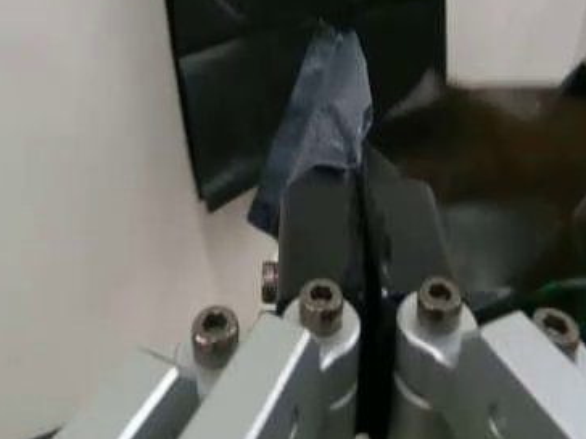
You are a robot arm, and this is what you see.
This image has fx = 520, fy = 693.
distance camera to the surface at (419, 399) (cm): 9.0
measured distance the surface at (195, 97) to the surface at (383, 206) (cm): 38.8
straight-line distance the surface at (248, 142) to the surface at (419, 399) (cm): 44.4
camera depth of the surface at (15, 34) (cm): 44.5
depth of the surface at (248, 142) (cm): 52.1
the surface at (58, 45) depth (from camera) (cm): 46.0
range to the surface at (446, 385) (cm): 8.6
